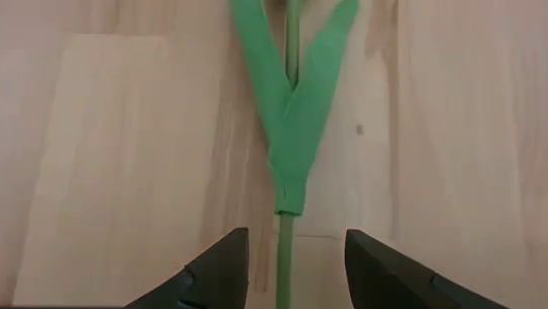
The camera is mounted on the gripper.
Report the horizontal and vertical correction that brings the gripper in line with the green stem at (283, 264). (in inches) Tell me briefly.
0.2 inches left and 0.7 inches down in the gripper's frame.
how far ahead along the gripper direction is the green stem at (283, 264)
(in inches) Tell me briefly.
0.5 inches in the pointing direction.
